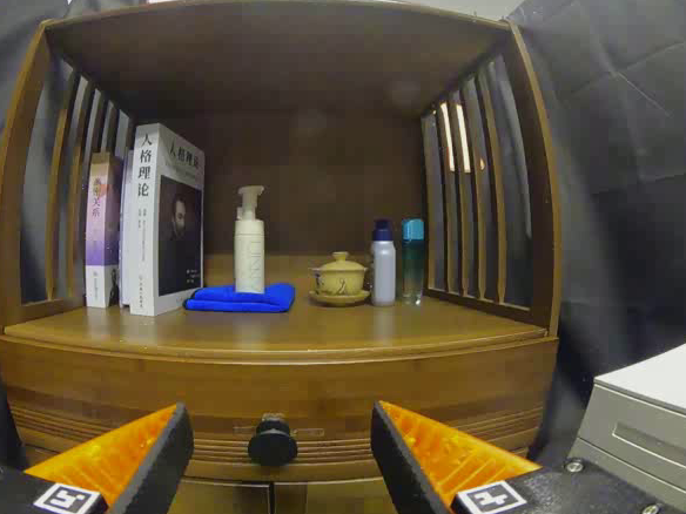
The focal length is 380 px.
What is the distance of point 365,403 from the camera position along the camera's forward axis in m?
0.299

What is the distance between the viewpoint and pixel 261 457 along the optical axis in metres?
0.245

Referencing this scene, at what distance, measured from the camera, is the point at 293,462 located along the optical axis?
0.283m

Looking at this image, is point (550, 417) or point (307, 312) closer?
point (307, 312)

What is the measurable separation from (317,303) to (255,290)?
0.092 meters

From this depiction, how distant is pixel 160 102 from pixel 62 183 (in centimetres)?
25.2

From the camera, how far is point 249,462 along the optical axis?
0.276 meters

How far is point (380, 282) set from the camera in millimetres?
545

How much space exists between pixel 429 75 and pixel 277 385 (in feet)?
1.599

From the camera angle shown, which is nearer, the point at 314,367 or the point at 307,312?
the point at 314,367

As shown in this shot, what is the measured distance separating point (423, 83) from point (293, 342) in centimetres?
45.3

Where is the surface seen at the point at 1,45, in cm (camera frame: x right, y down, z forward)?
(-93.7, -70.9, 58.7)

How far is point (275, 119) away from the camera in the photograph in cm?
64.0

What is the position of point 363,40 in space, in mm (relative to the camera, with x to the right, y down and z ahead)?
(35, -290, 385)

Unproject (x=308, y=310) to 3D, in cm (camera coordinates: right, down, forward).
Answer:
(-4.4, 8.0, 49.5)

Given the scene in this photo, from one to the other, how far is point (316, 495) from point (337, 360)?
14.3 centimetres

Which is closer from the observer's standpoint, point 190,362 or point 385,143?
point 190,362

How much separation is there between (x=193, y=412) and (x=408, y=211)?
53.3cm

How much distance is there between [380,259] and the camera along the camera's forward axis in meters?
0.544

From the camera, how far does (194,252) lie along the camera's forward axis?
1.750ft

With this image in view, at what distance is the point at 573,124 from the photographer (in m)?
1.040

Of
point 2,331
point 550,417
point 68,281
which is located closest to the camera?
point 2,331

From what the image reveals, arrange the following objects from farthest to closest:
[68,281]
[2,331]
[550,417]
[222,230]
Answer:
1. [550,417]
2. [222,230]
3. [68,281]
4. [2,331]
